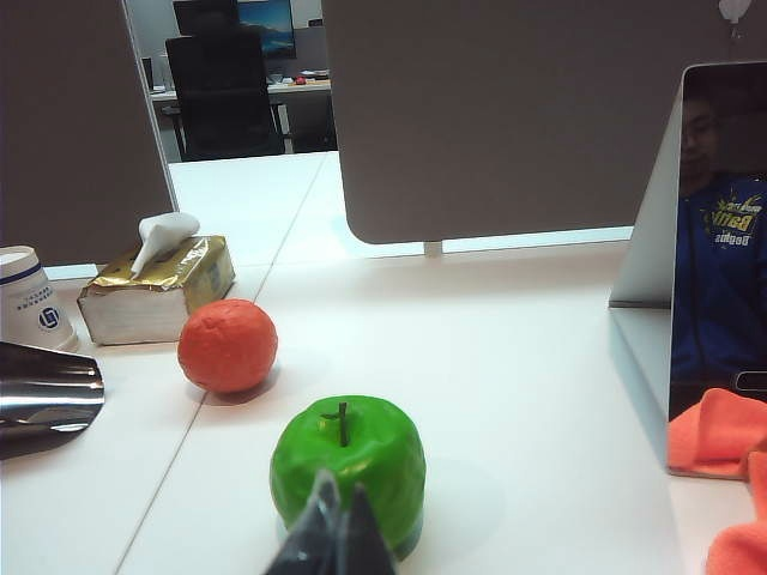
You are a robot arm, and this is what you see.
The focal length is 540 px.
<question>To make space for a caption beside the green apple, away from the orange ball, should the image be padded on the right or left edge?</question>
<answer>Right.</answer>
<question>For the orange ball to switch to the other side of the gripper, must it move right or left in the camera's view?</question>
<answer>Right.</answer>
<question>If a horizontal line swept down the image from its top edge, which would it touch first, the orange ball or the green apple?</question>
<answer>The orange ball.</answer>
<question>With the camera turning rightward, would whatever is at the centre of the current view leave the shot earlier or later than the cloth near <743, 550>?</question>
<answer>Earlier.</answer>
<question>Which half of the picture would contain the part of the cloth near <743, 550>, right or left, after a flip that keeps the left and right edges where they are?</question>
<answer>Right.</answer>
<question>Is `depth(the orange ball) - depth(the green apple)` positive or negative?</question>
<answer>Positive.</answer>
